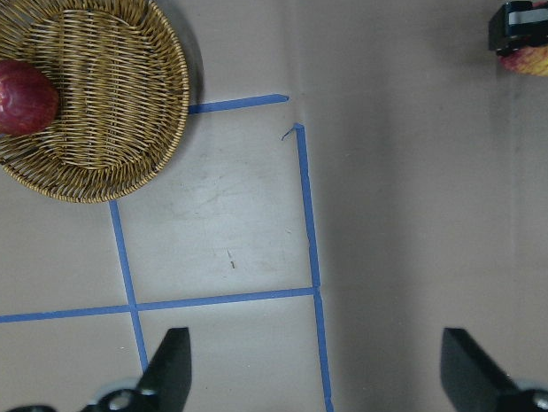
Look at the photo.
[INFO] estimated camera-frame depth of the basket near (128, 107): 46.2 cm
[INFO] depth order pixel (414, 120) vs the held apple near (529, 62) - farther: pixel (414, 120)
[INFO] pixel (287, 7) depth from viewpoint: 44.3 cm
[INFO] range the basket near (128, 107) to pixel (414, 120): 32.2 cm
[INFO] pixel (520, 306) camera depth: 49.3 cm
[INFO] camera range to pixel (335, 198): 47.9 cm
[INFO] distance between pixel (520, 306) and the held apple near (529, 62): 28.4 cm
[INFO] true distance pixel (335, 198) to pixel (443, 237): 13.5 cm
